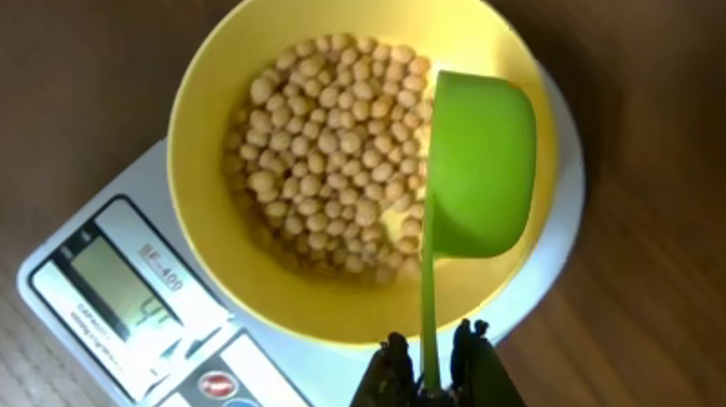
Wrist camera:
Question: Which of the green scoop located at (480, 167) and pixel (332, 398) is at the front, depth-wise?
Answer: the green scoop located at (480, 167)

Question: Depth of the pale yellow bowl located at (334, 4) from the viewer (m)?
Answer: 0.196 m

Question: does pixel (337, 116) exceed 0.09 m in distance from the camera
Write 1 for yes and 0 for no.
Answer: 1

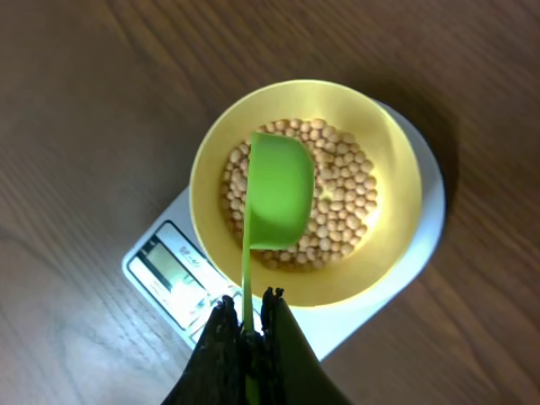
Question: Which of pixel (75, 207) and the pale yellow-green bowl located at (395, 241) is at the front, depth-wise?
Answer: the pale yellow-green bowl located at (395, 241)

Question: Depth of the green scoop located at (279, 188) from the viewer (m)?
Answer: 0.124 m

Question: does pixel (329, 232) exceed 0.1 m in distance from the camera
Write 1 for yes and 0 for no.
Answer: 1

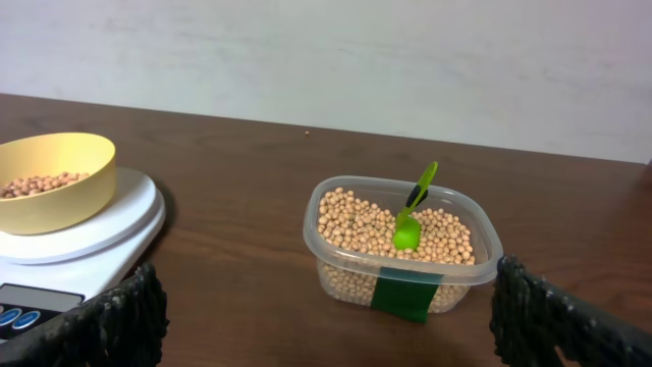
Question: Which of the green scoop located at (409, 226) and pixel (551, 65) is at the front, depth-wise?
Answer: the green scoop located at (409, 226)

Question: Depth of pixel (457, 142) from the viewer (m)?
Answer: 0.602 m

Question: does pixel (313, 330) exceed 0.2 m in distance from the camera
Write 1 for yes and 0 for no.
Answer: 1

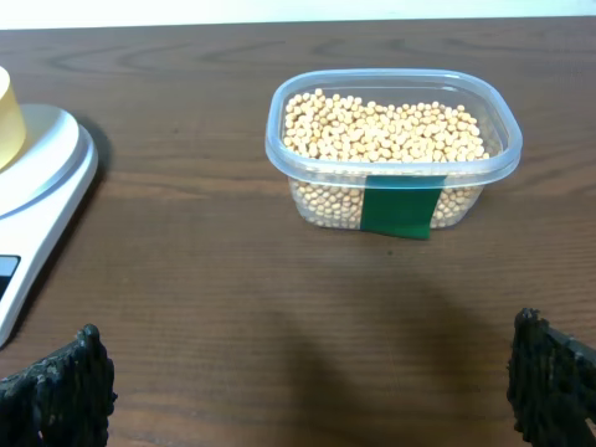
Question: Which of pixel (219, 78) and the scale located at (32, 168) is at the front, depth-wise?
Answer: the scale located at (32, 168)

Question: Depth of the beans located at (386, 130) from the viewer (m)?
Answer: 0.274 m

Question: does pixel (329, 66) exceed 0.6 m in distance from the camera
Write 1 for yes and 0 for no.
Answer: 0

